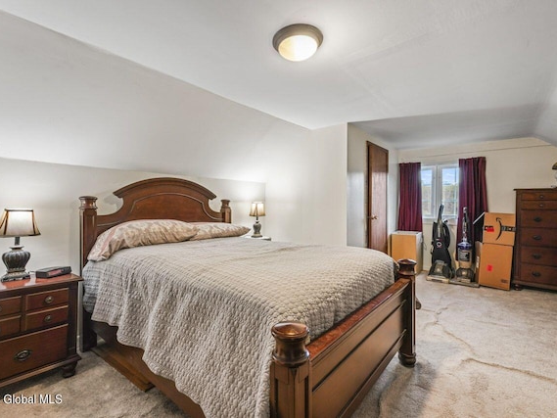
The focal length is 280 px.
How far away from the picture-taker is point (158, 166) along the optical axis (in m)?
3.07

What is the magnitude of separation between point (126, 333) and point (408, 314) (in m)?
1.92

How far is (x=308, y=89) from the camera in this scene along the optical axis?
2.49 m

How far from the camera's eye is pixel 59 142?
229 centimetres

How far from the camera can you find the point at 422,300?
3.44 metres

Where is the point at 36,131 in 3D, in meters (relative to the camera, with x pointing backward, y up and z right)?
(-2.15, 0.60, -1.86)

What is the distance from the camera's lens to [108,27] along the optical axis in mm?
1575

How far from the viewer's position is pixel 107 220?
258 cm

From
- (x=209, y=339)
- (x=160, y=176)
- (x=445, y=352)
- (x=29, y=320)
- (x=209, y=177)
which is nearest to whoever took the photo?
(x=209, y=339)

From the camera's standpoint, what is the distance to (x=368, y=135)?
3988mm

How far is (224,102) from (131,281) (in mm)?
1947

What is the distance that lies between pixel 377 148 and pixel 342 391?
349 cm

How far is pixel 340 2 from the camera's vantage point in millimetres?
1404

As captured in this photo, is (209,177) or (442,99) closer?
(442,99)

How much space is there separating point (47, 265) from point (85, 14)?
6.37 ft

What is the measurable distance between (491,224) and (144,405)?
461 cm

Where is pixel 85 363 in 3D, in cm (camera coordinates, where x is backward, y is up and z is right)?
(-213, -118, -147)

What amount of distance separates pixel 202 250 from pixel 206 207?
55.0 inches

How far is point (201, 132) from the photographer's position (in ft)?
10.0

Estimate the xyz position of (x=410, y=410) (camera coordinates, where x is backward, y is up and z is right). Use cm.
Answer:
(-160, -115, 75)

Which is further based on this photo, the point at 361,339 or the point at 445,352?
the point at 445,352

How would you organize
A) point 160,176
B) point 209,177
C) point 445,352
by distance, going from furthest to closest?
point 209,177 → point 160,176 → point 445,352

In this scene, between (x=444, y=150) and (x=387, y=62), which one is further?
(x=444, y=150)
